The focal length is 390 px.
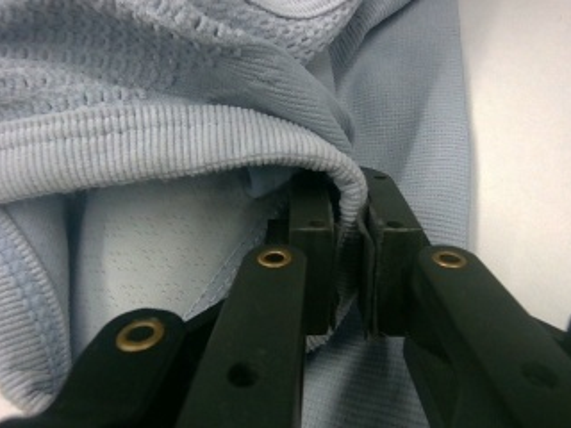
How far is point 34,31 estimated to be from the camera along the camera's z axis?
0.091m

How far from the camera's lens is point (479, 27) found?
0.137 meters

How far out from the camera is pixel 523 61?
129mm

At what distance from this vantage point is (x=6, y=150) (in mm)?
90

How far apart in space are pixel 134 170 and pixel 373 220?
5.4 cm

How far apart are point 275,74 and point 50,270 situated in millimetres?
76

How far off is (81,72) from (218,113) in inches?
1.37

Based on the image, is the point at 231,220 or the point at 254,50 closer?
the point at 254,50

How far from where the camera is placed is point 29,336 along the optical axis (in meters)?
0.100

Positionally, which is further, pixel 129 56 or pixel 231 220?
pixel 231 220

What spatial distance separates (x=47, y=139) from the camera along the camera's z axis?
89mm

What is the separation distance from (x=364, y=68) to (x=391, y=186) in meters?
0.056

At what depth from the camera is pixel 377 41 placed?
135 millimetres

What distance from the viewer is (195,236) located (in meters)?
0.115

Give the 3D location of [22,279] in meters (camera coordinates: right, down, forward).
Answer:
(-0.065, 0.016, 0.100)

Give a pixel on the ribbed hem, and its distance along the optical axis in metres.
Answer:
(202, 145), 0.088 metres

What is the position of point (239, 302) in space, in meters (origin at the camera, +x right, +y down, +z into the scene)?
(-0.007, 0.014, 0.063)
